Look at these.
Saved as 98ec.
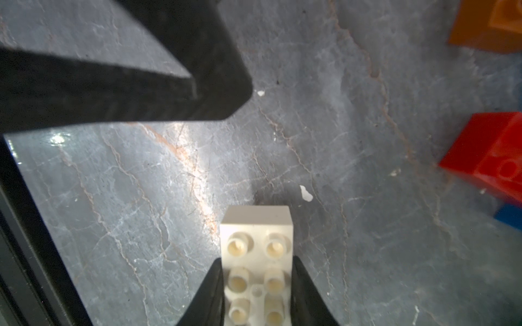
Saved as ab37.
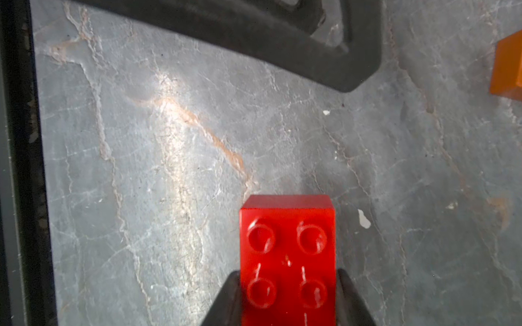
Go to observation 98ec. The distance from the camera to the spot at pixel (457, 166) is 9.8 cm.
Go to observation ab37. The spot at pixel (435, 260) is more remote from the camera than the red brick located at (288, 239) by 6.2 cm.
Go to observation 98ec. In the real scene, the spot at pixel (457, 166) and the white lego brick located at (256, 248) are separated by 11.5 cm, point to point.
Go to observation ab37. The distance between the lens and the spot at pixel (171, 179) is 15.8 cm.
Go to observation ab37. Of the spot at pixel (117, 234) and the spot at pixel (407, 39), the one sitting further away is the spot at pixel (117, 234).
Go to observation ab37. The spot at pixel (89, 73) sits 16.0 cm from the camera.
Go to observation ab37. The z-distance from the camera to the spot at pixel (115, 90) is 15.9 cm.
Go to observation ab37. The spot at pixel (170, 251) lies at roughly 16.0 cm from the camera.
